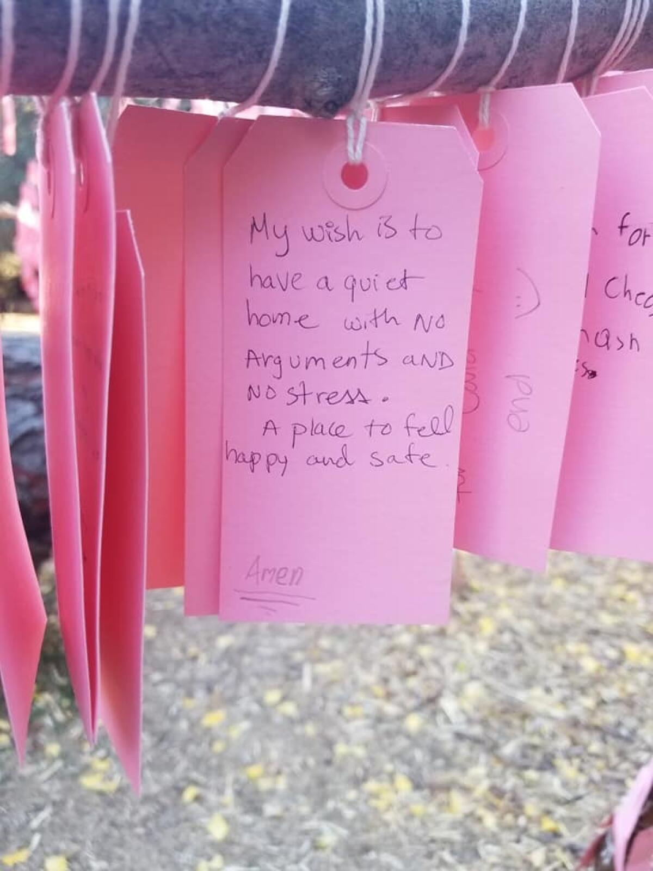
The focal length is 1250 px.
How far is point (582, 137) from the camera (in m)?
0.262
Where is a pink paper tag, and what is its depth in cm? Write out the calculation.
Pixel: (90, 347)
Opposite edges: (90, 94), (94, 725)
Apparent span = √((94 - 90)² + (725 - 94)²) = 631 px
Real span ≈ 11.8 cm
Distance from the camera = focal length × real span / apparent span = 1250 × 11.8 / 631 = 23.4 cm
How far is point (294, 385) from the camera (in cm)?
26.8
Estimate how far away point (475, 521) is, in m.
0.298
